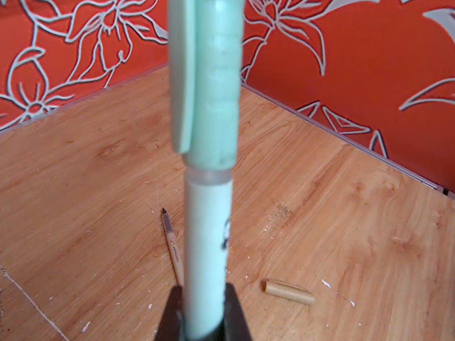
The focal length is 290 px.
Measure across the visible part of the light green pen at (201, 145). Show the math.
Real size ≈ 1.4 cm
Opposite edges: (173, 144), (236, 147)
Apparent size = √((236 - 173)² + (147 - 144)²) = 63 px
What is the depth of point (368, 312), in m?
0.342
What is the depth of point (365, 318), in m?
0.337
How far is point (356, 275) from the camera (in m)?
0.374
